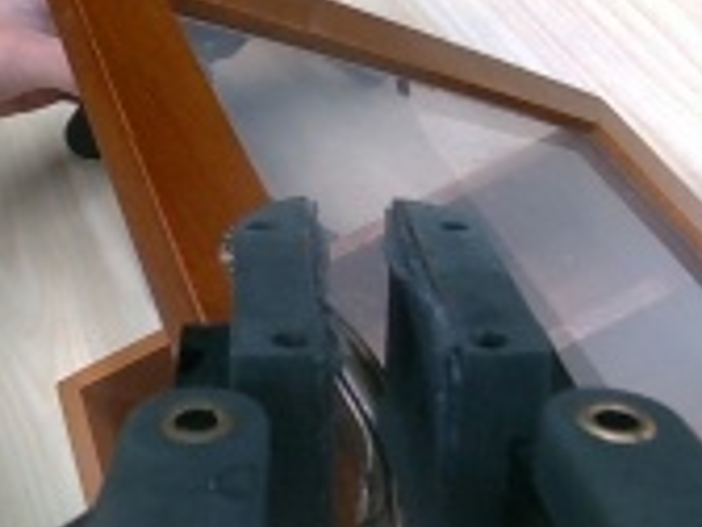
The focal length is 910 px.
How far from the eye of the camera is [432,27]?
422mm

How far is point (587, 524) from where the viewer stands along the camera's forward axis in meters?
0.07

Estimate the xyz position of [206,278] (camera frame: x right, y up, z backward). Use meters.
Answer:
(-0.023, -0.002, -0.145)

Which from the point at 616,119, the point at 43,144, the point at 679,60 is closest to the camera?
the point at 616,119

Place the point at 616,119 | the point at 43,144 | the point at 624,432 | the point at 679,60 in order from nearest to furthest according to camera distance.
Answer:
the point at 624,432 < the point at 616,119 < the point at 679,60 < the point at 43,144

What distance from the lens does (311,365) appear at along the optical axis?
0.266ft

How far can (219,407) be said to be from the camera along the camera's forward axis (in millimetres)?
74

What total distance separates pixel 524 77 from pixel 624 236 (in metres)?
0.07

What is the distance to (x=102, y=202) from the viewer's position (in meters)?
0.40

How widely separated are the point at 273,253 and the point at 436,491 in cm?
3.1

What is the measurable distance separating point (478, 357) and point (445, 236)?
1.01 inches

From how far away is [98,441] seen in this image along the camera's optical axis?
0.925ft

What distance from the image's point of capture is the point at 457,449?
83 millimetres

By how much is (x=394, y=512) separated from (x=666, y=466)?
0.04 meters

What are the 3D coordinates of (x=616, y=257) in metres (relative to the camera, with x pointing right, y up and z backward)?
(0.082, 0.002, -0.291)

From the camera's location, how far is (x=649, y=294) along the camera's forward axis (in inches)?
11.11

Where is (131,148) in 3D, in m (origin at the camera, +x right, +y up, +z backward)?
(-0.042, 0.022, -0.170)

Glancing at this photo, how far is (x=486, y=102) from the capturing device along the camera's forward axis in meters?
0.31

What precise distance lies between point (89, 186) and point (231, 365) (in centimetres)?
35.2

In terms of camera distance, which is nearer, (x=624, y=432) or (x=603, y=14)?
(x=624, y=432)

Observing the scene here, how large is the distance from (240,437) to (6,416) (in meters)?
0.31

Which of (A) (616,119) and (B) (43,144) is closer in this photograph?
(A) (616,119)

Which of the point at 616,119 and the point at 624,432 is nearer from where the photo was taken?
the point at 624,432
